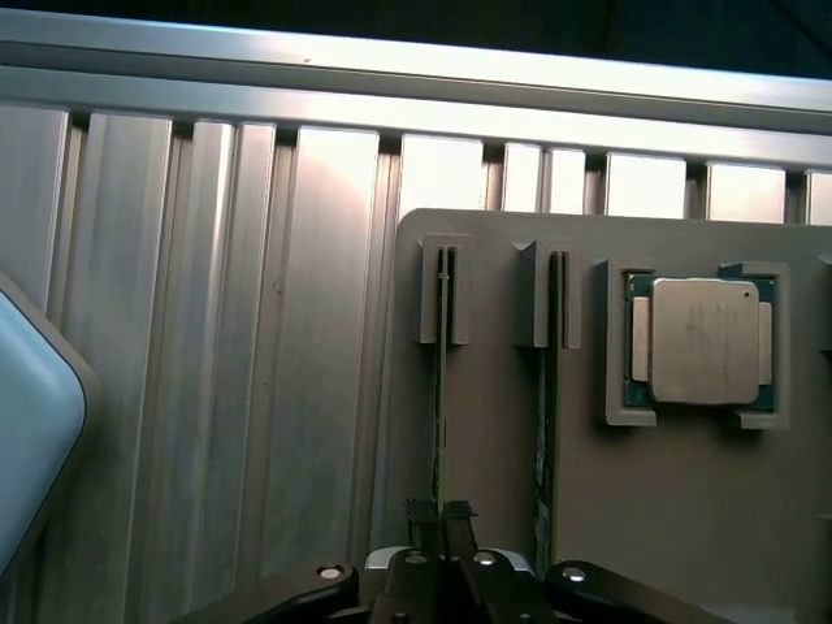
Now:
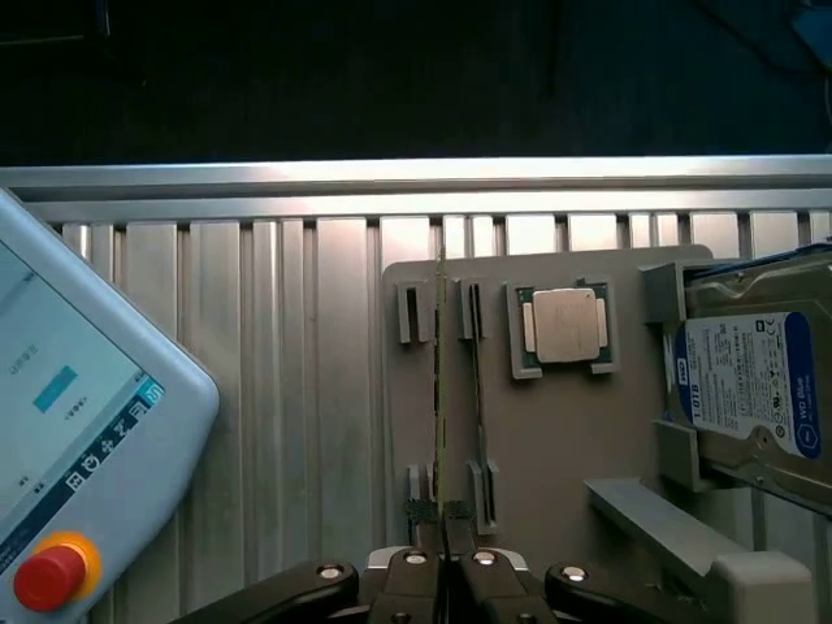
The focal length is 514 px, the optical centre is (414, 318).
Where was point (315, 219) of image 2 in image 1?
[297, 126]
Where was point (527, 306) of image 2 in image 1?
[640, 301]
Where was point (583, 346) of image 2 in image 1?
[731, 380]
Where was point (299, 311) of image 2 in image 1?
[255, 272]
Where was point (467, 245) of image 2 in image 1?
[540, 193]
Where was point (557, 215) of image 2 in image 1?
[690, 160]
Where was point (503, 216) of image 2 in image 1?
[604, 153]
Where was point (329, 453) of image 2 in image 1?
[279, 512]
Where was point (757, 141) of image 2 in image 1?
hidden
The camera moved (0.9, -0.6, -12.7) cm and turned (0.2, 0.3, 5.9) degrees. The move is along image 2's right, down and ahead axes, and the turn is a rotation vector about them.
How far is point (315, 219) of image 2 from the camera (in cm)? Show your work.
Match in image 1: (297, 126)
Lens distortion: small
Corrected for the turn = (297, 126) rotated by (-0.2, -0.3, -5.9) degrees = (275, 141)
Disparity in y = 141 - 219 = -78 px
Pixels from centre = 141 - 318 = -177 px
Depth = (focal length · move down - pixels from centre · move ahead) / disparity = (514 · (-0.6) - (-177) · (-12.7)) / (-78) = (-308.4 - 2247.9) / (-78) = -2556.3 / (-78) = 32.8 cm
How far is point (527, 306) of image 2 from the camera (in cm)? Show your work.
Match in image 1: (640, 301)
Lens distortion: small
Corrected for the turn = (640, 301) rotated by (-0.2, -0.3, -5.9) degrees = (634, 280)
Disparity in x = 634 - 527 = 107 px
Pixels from centre = 634 - 414 = 220 px
Depth = (focal length · move right - pixels from centre · move ahead) / disparity = (514 · 0.9 - 220 · (-12.7)) / 107 = (462.6 - (-2794)) / 107 = 3256.6 / 107 = 30.4 cm
